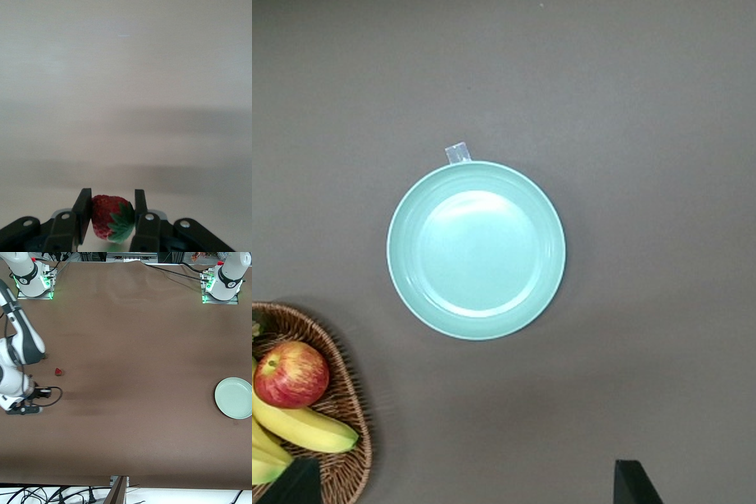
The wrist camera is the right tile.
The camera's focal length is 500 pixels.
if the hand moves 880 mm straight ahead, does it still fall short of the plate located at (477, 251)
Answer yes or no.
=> No
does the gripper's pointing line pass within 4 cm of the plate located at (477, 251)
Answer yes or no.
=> No
